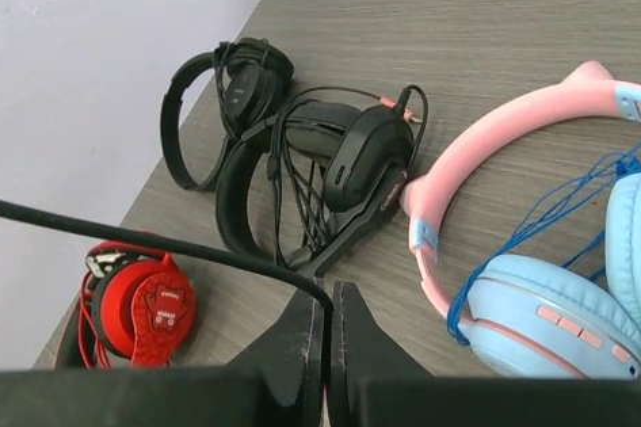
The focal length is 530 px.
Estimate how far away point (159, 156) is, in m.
0.730
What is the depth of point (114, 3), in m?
0.642
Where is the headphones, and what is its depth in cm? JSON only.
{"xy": [259, 69], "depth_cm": 51.2}
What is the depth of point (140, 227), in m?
0.633
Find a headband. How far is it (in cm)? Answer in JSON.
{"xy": [590, 91], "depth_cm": 33.6}
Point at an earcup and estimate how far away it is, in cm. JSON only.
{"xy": [572, 328], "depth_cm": 24.0}
